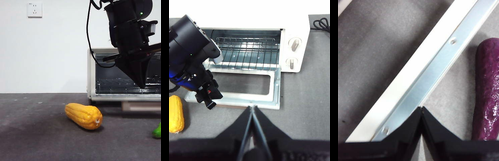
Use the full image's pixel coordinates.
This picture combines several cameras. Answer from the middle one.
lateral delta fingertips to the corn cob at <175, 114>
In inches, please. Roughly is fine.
9 inches left

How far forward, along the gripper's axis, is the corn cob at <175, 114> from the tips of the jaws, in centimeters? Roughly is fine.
approx. 27 centimeters

